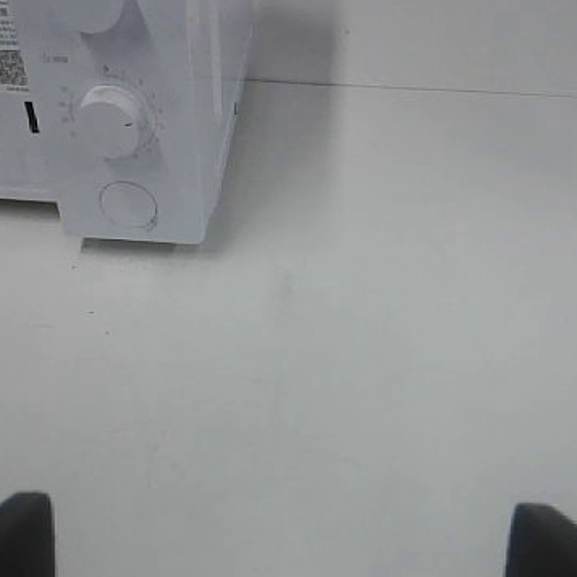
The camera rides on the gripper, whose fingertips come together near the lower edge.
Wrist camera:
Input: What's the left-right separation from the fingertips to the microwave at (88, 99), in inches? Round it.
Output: left by 4 inches
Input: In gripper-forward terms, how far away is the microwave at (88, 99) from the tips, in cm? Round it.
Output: about 35 centimeters
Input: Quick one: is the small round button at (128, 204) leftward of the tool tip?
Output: yes
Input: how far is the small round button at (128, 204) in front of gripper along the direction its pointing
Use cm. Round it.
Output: about 39 centimeters
